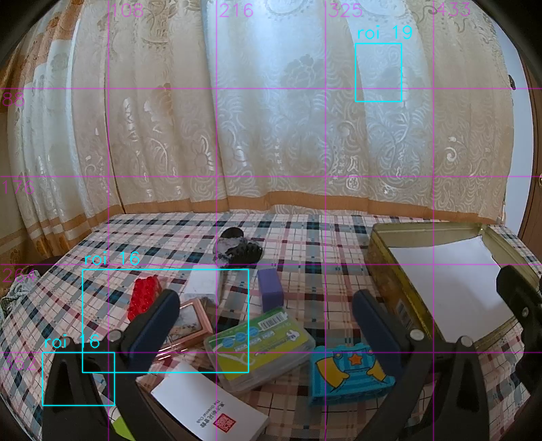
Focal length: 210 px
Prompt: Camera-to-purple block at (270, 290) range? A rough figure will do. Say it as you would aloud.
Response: one hundred seventy-eight millimetres

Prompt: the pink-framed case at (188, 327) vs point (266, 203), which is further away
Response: point (266, 203)

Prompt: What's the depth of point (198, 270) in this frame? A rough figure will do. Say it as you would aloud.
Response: two hundred twenty-nine millimetres

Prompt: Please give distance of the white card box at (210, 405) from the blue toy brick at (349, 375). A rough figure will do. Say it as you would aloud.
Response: ninety-four millimetres

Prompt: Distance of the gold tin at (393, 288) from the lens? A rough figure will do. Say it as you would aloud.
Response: one hundred seventy-four millimetres

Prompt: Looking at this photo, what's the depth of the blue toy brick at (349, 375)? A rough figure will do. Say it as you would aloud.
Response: one hundred six millimetres

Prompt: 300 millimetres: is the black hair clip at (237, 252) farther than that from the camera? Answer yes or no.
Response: no

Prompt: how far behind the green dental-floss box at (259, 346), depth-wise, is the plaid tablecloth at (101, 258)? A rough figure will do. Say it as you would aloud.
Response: one hundred fifty-three millimetres

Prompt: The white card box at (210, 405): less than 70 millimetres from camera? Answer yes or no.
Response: no

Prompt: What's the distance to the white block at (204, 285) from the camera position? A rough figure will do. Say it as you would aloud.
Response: two hundred eight millimetres

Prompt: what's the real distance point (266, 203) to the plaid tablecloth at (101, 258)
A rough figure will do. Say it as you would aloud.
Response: three hundred forty-two millimetres

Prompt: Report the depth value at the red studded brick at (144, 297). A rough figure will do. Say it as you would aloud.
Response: one hundred ninety-one millimetres

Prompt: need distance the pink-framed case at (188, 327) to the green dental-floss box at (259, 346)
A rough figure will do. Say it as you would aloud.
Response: sixty-four millimetres

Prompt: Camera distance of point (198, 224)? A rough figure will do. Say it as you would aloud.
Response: three hundred ninety-one millimetres

